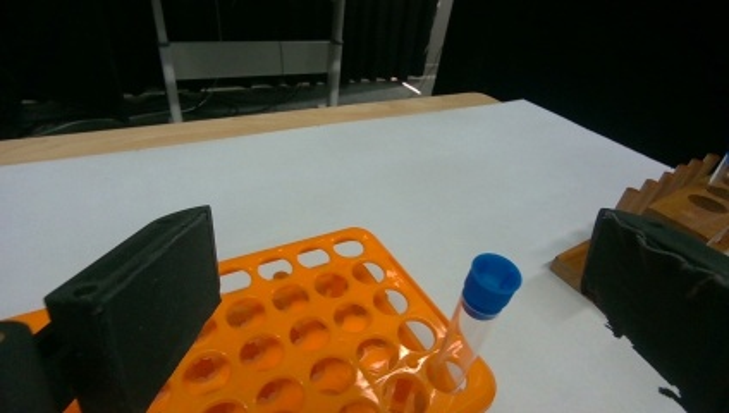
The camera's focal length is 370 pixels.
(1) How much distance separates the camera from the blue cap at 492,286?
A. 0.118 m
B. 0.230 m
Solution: A
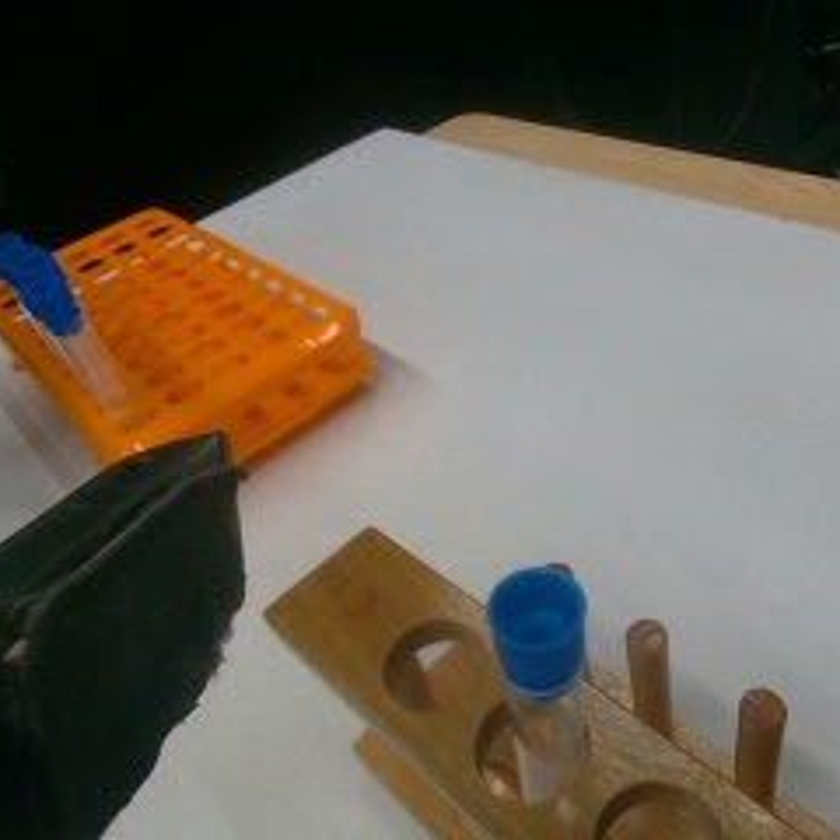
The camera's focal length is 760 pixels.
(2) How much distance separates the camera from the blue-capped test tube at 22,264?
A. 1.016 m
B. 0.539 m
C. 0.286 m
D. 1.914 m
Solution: C
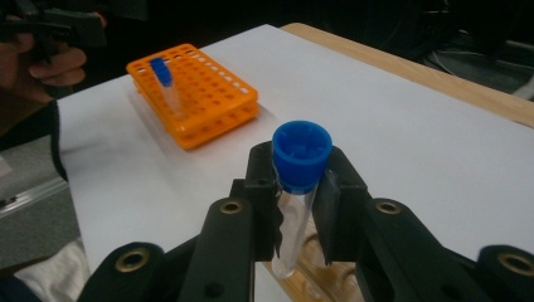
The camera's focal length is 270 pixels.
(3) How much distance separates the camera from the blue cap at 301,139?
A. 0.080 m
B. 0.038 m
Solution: A
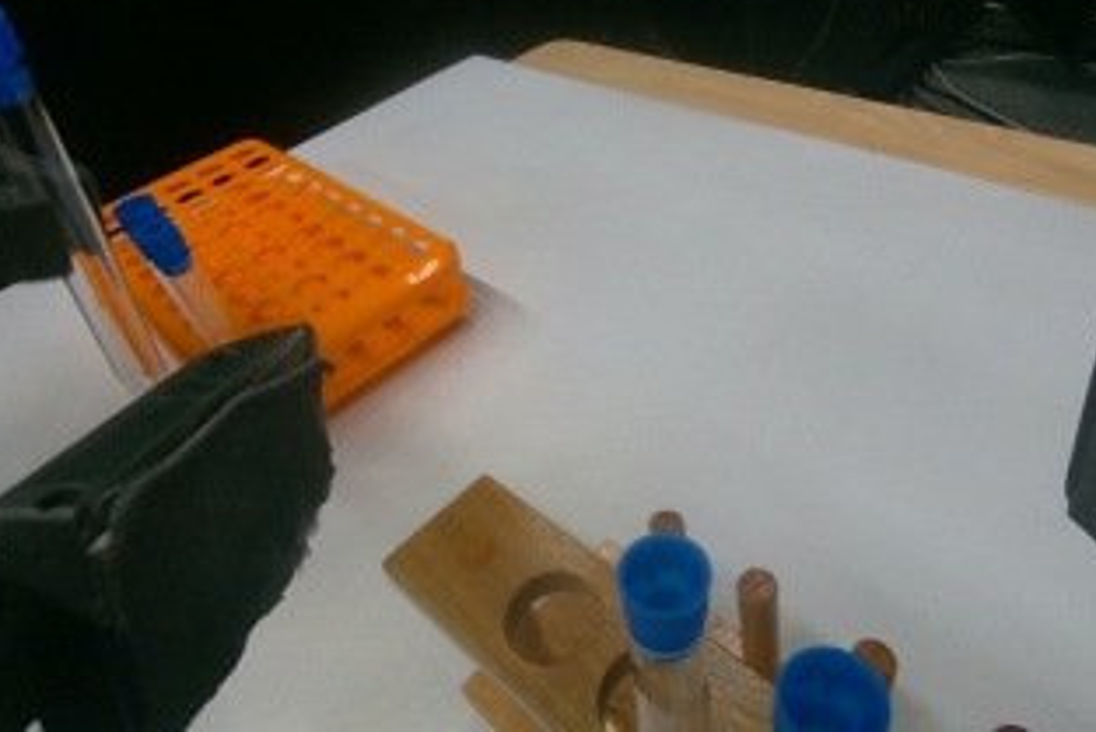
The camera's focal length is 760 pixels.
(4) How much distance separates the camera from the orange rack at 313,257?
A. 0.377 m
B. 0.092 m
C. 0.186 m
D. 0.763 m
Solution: A
